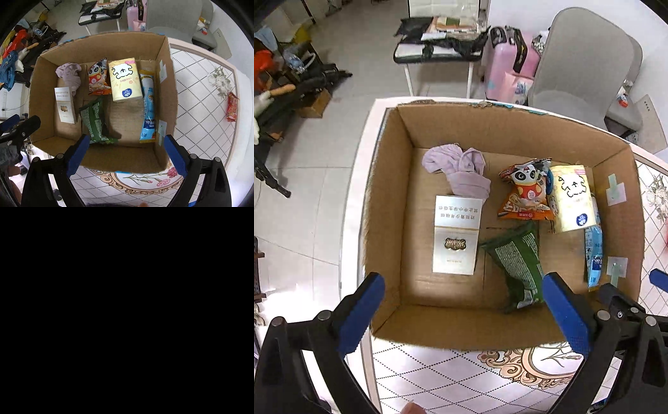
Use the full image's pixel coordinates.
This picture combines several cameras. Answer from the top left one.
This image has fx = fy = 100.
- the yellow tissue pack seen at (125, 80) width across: 6.4 cm.
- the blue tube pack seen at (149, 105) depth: 21.9 cm.
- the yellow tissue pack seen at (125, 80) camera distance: 20.5 cm.
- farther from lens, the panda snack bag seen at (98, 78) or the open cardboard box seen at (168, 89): The panda snack bag.
